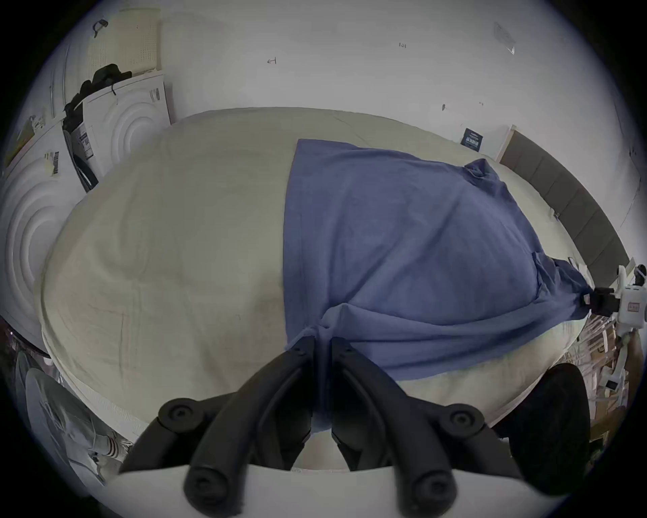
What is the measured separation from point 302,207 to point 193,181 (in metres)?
0.198

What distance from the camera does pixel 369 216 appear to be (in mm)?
230

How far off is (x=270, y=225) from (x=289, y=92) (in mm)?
1000

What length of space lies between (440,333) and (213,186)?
339 mm

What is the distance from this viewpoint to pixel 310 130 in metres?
0.436

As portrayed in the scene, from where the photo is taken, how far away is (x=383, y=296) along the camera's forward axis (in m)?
0.172

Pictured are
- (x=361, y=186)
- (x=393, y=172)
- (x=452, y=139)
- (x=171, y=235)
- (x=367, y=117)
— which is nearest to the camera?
(x=171, y=235)

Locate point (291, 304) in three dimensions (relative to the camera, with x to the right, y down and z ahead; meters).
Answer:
(-0.027, 0.037, 0.155)

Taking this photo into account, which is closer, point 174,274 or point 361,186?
point 174,274

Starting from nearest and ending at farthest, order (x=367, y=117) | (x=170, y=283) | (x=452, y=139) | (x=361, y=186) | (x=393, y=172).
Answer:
1. (x=170, y=283)
2. (x=361, y=186)
3. (x=393, y=172)
4. (x=367, y=117)
5. (x=452, y=139)

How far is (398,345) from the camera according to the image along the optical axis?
147mm

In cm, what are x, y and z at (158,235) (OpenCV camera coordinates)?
(-20.4, -3.0, 17.8)

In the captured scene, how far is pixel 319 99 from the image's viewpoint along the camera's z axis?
77.9 centimetres

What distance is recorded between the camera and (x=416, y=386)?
0.444 ft

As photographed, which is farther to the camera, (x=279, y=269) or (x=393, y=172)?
(x=393, y=172)

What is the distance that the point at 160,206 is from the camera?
0.208 meters

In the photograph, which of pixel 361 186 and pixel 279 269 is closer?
pixel 279 269

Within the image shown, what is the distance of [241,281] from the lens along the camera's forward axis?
161 mm

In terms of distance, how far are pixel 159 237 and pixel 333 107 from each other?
104.3 cm

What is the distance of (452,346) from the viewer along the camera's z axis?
0.484 feet

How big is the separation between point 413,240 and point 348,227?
8.1 cm

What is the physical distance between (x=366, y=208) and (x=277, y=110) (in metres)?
0.807

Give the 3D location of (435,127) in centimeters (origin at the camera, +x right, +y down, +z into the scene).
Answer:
(67.7, -80.1, 84.8)
